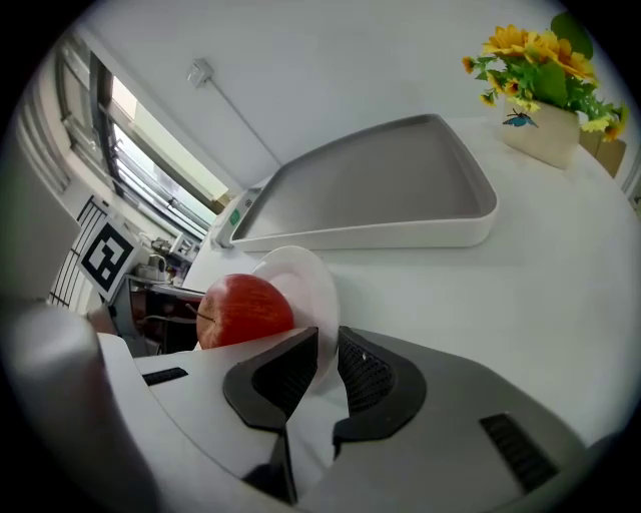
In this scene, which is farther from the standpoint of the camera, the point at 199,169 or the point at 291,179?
the point at 199,169

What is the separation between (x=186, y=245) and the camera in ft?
7.73

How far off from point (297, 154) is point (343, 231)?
1.776 feet

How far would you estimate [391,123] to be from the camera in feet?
0.71

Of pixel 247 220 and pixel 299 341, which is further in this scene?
pixel 247 220

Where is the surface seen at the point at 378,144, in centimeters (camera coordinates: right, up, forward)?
(8.6, 18.1, 21.2)

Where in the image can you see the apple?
[244,312]

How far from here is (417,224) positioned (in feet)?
0.31

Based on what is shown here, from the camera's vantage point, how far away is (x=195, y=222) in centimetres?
182.5

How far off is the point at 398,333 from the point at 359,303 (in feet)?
0.12

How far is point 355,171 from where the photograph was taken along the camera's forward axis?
20.4 cm

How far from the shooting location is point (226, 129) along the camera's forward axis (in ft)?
1.43

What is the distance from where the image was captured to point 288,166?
364 mm

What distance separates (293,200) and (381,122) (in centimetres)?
38.1

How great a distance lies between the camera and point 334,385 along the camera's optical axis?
10.4 centimetres

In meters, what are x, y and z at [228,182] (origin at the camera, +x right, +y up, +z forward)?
(-0.515, 0.373, 0.673)

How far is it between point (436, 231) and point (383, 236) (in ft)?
0.13

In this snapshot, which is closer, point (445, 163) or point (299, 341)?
point (299, 341)

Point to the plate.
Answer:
[304, 279]
